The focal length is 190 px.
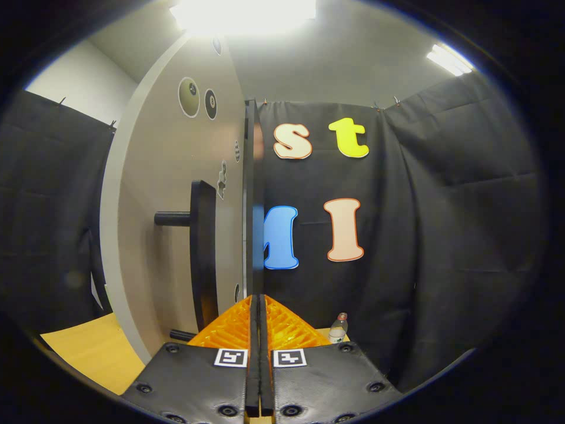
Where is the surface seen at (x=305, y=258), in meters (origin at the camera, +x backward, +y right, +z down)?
(-0.800, 0.102, 0.225)

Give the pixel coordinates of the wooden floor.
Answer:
(86,351)

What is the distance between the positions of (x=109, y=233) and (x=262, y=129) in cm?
99.4

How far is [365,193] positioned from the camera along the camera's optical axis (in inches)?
32.96

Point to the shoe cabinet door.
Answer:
[163, 194]

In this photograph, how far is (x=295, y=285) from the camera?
78.3 cm

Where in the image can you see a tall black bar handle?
[203,247]

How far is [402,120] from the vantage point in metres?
0.81

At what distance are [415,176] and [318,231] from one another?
0.59m

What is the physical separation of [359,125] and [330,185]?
460 millimetres

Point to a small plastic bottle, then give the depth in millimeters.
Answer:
(338,328), 521 millimeters

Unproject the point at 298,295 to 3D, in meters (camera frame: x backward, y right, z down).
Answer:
(-0.775, 0.079, 0.421)

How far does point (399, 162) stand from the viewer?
0.83 metres

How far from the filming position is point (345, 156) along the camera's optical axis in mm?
874

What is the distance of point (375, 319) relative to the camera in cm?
72.9

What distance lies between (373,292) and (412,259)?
0.26 meters

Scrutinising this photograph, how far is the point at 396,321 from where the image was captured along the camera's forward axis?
70.3cm

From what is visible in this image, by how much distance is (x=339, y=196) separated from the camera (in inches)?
33.10
